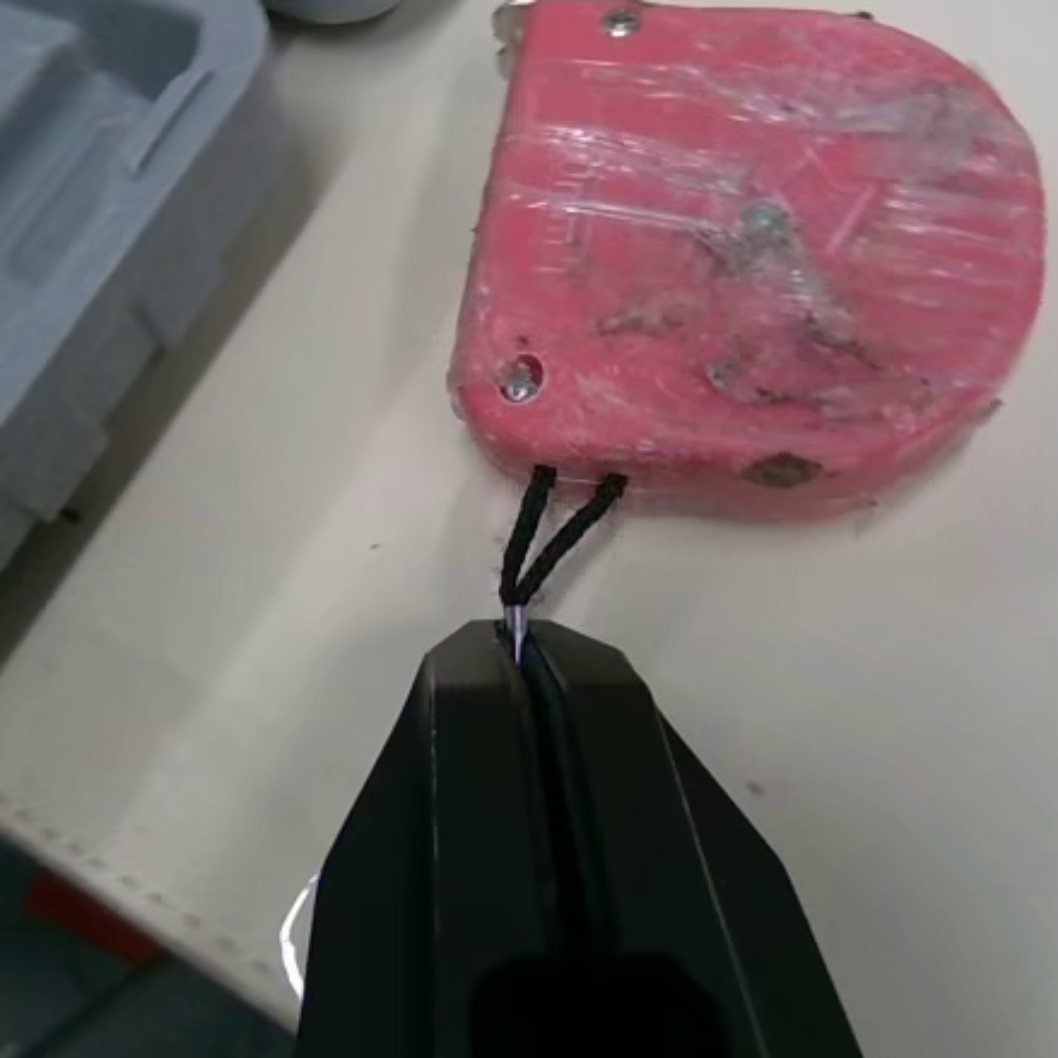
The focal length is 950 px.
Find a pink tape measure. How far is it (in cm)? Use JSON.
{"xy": [755, 244], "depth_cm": 9.8}
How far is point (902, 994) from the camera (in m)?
0.084
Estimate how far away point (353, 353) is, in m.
0.111
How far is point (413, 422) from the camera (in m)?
0.108
